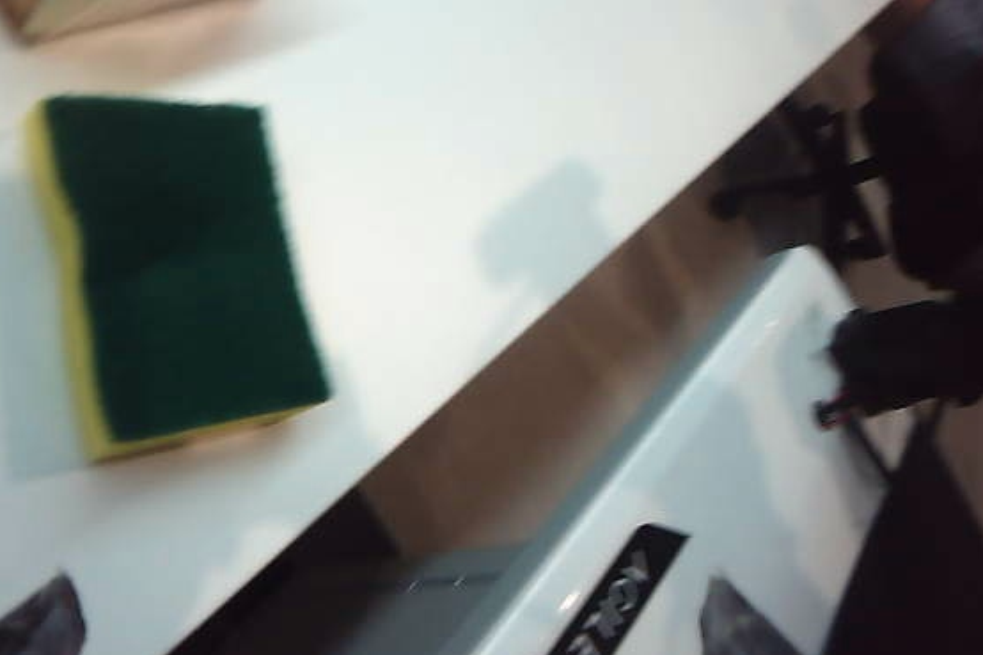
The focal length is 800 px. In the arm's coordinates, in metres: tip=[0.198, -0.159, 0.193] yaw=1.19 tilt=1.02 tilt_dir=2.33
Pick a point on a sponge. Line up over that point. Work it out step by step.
Sponge: pixel (190, 339)
Spot straight below the gripper: (79, 596)
Gap right in the picture ≈ 0.010 m
Gap up in the picture ≈ 0.071 m
Picture right, in the arm's axes = (cos(yaw), sin(yaw)) = (cos(1.19), sin(1.19)) = (0.372, 0.928)
Picture up, in the arm's axes = (-sin(yaw), cos(yaw)) = (-0.928, 0.372)
Move = gap right × picture right + gap up × picture up = 0.010 × (0.372, 0.928) + 0.071 × (-0.928, 0.372) = (-0.062, 0.036) m
Target = tip + move = (0.198, -0.159) + (-0.062, 0.036) = (0.136, -0.123) m
Length of the move = √((-0.062)² + 0.036²) = 0.072 m
Lined up before moving (within 0.02 m)? 0.072 ≥ 0.02, so no
